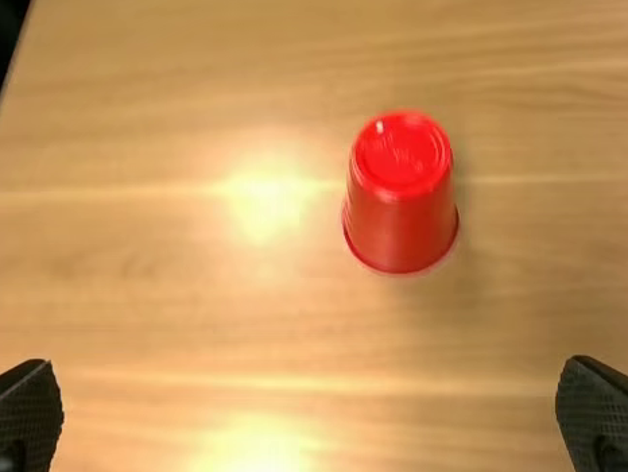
Q: How far away does point (365,80) sit from the point where this was shot in centimeters?
A: 48.8
Q: For the table at (139,51) and point (352,356), whose distance to the camera is larger?
A: table at (139,51)
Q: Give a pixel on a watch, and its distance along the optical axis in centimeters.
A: not found
